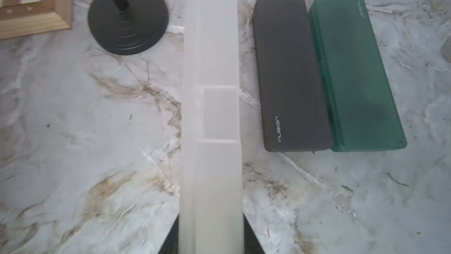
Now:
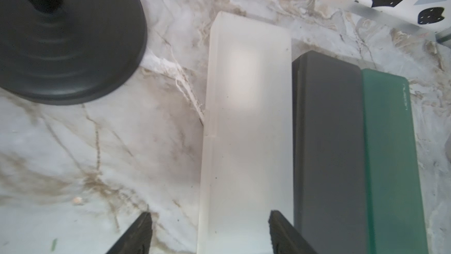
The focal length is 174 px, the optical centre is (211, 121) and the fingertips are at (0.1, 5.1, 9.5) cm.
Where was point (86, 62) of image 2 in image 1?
[140, 30]
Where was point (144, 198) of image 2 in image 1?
[172, 95]
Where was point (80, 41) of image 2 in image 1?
[136, 20]
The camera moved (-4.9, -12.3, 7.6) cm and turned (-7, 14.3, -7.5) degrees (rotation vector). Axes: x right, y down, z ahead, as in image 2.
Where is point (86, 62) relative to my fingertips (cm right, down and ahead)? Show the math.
In image 1: (140, 30)
Lens distortion: small, but non-square pixels can throw off triangulation
Estimated depth ≈ 12.0 cm
Right of the camera ≈ -8.6 cm
Down from the camera ≈ -3.8 cm
Offset = (right, down, depth) - fingertips = (-8.6, -3.8, 12.0) - (0.1, 5.1, 9.5) = (-8.7, -8.9, 2.5) cm
Would closing now pinch that exact spot? no
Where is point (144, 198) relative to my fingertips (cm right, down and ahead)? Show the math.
In image 1: (172, 95)
Lens distortion: small
Corrected for the turn = (172, 95) rotated by (7, -14.3, 7.5) degrees = (127, 61)
Parallax in y = 61 - 198 = -137 px
Pixels from centre = 61 - 121 = -60 px
Depth = (focal length × move down - pixels from centre × move ahead) / parallax = (174 × (-12.3) - (-60) × 7.6) / (-137) = (-2140.2 - (-456)) / (-137) = -1684.2 / (-137) = 12.3 cm
Right of the camera ≈ -4.7 cm
Down from the camera ≈ 5.1 cm
Offset = (right, down, depth) - fingertips = (-4.7, 5.1, 12.3) - (0.1, 5.1, 9.5) = (-4.8, 0.0, 2.8) cm
Would closing now pinch that exact spot? no
